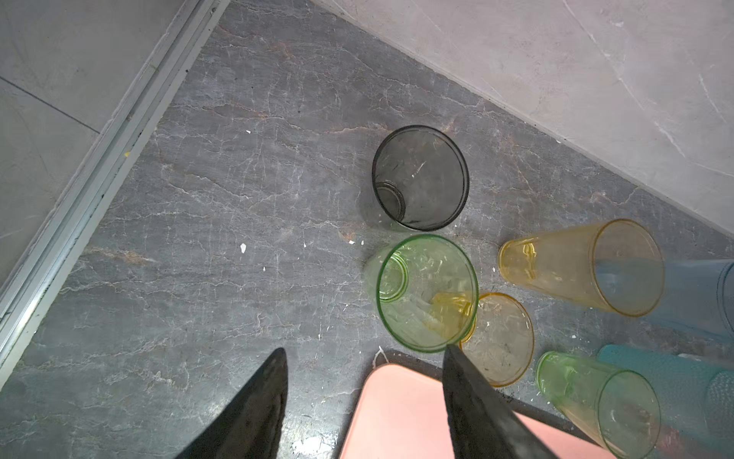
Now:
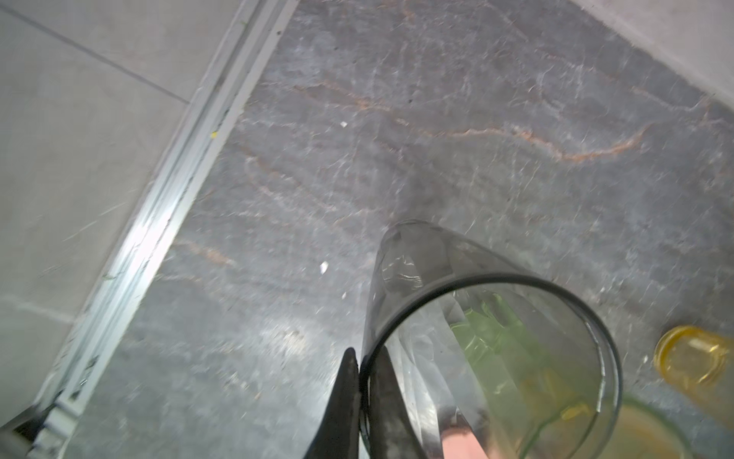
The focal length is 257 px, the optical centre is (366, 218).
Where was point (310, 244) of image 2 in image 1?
[229, 230]
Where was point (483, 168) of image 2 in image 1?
[359, 153]
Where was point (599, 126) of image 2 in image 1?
[427, 119]
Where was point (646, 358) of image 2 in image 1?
[494, 269]
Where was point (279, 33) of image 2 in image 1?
[186, 71]
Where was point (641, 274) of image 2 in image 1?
[475, 210]
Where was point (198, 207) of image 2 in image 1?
[113, 214]
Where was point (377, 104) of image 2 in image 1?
[273, 115]
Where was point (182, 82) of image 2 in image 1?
[93, 112]
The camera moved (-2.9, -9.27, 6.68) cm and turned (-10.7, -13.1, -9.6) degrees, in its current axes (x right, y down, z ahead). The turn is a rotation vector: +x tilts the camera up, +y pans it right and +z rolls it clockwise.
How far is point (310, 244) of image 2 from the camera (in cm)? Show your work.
Match in image 1: (229, 230)
Lens distortion: small
Corrected for the turn = (229, 230) rotated by (10.7, 13.1, 9.6) degrees = (300, 166)
Shift in y = 166 - 244 = -78 px
Pixels from centre = 166 - 218 = -52 px
Depth = (focal length * move down - pixels from centre * move ahead) / shift = (257 * (-9.27) - (-52) * 6.68) / (-78) = (-2382.39 - (-347.36)) / (-78) = -2035.03 / (-78) = 26.1 cm
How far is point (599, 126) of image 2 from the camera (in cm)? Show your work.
Match in image 1: (427, 119)
Lens distortion: small, but non-square pixels can throw off triangulation
Depth by eye ~ 24.5 cm
